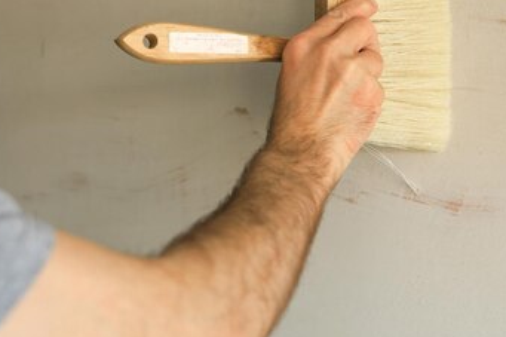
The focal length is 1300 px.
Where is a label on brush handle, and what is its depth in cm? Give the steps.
Location: (208, 43)
Opposite edges: (168, 42), (248, 43)
Size in the image = sqrt((248 - 168)^2 + (43 - 42)^2) = 80 px
Real size: about 6.4 cm
Distance from the camera = focal length * real size / size in the image = 1300 * 6.4 / 80 = 104.0 cm
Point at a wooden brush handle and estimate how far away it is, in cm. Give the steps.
Location: (198, 45)
Opposite edges: (116, 40), (284, 49)
Size in the image = sqrt((284 - 116)^2 + (49 - 40)^2) = 168 px
Real size: about 13.3 cm
Distance from the camera = focal length * real size / size in the image = 1300 * 13.3 / 168 = 102.9 cm
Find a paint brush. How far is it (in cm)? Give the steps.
Location: (392, 21)
Opposite edges: (128, 30), (448, 51)
Size in the image = sqrt((448 - 128)^2 + (51 - 30)^2) = 321 px
Real size: about 26.4 cm
Distance from the camera = focal length * real size / size in the image = 1300 * 26.4 / 321 = 106.9 cm
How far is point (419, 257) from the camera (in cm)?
107.5
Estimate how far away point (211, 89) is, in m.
1.16
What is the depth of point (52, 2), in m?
1.25
